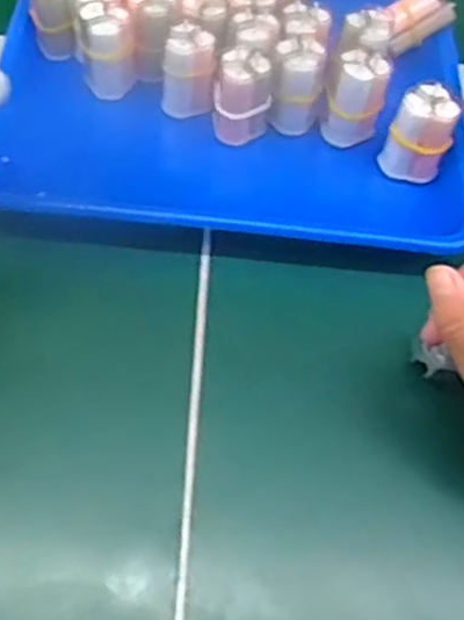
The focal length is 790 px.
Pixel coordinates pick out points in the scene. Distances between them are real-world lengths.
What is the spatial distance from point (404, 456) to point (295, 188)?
19.8 cm

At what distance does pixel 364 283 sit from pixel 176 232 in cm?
12.5

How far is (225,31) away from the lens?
0.53 meters

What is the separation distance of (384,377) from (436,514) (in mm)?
81

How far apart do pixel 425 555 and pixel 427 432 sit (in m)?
0.07

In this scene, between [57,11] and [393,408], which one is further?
[57,11]

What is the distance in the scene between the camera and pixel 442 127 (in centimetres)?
49.3

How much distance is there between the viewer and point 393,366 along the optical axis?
1.610 ft

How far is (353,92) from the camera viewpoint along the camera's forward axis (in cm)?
51.5

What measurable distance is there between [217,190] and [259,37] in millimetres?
122

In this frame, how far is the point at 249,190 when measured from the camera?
22.99 inches

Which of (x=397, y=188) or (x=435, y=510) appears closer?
(x=435, y=510)

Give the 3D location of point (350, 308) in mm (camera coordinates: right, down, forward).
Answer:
(72, -3, 498)

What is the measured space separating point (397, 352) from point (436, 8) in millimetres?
257

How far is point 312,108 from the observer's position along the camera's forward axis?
21.63 inches

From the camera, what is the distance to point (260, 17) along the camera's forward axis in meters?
0.52

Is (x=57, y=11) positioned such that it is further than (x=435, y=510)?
Yes

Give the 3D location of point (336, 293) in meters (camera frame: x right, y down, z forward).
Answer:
(0.064, -0.012, 0.502)

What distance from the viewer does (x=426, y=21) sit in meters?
0.57

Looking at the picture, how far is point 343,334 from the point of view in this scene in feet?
1.66

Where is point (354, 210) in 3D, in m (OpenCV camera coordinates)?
(0.086, -0.072, 0.566)
